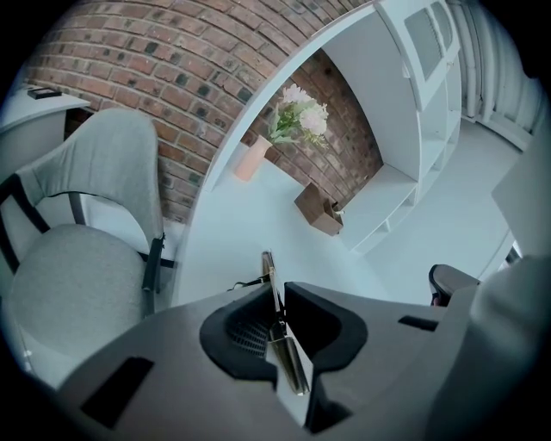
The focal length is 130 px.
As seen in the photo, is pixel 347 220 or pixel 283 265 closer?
pixel 283 265

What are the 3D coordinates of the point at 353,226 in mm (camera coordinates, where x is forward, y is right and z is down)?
(654, 425, 38)

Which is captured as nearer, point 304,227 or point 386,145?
point 304,227

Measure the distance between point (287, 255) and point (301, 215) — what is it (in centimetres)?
28.0

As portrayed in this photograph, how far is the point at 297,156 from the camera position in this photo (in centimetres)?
52.9

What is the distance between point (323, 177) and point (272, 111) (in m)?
0.405

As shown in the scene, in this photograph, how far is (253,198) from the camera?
1.049 feet

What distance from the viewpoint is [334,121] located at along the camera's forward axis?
0.455 m

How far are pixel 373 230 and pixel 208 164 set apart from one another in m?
0.803

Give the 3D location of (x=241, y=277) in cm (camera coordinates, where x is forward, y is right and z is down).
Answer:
(13.8, -3.9, 6.7)

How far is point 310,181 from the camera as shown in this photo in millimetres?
637

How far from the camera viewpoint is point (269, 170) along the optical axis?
1.513 feet

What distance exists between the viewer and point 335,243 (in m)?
0.536

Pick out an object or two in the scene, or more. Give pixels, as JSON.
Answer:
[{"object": "thin silvery metal strip", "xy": [273, 283]}]

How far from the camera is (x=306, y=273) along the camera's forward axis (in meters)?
0.233

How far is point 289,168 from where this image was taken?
55.6 cm

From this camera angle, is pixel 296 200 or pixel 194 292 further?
pixel 296 200

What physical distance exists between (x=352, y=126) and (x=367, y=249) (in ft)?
2.475
